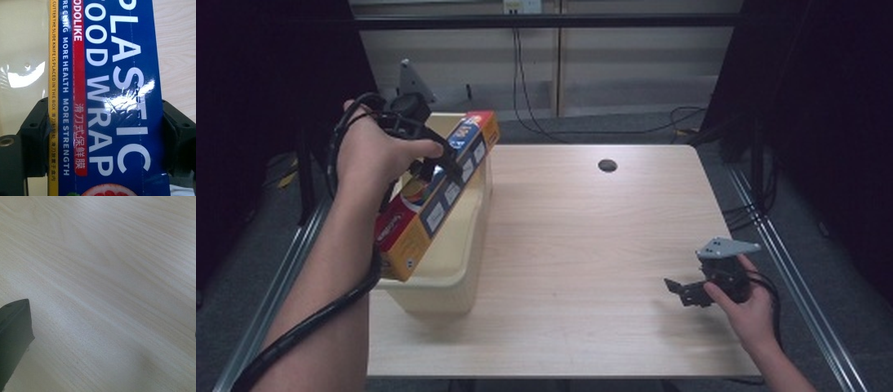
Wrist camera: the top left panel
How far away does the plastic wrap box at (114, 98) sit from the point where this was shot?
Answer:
87 mm
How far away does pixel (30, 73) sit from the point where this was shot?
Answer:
344 mm
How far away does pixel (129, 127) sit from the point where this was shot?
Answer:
85 mm
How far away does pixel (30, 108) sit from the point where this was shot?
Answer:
344 mm
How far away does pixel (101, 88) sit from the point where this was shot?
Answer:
87 mm
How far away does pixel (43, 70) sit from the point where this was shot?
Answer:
351 mm
